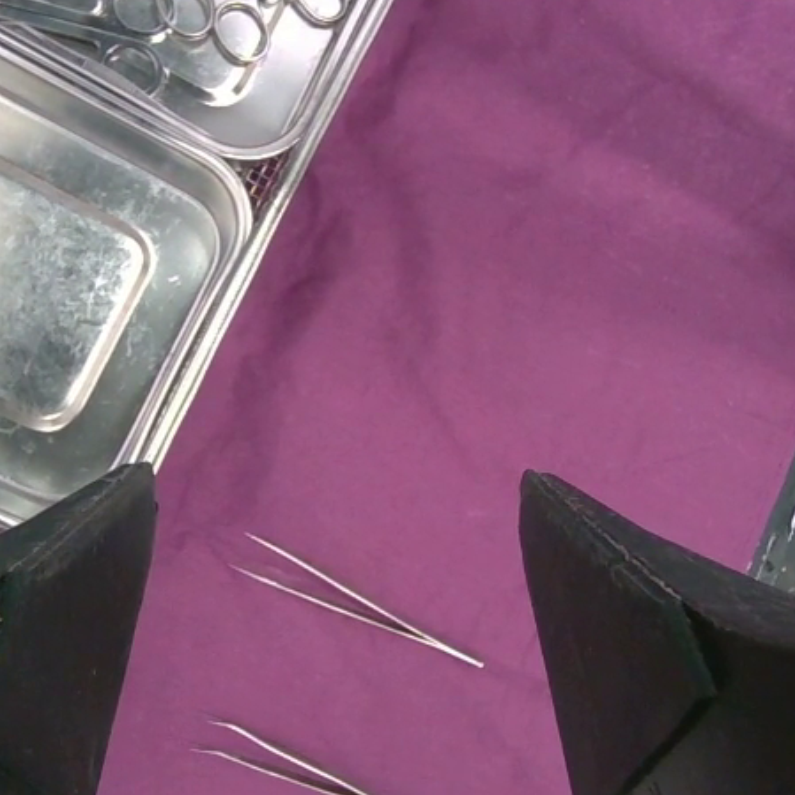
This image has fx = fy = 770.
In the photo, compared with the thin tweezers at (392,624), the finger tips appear higher.
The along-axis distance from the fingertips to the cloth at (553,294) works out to 200 mm.
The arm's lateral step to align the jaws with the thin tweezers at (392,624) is 24 mm right.
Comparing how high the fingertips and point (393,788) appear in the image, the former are higher.
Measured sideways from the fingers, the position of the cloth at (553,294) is 106 mm right.
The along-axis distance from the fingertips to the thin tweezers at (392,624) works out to 65 mm.
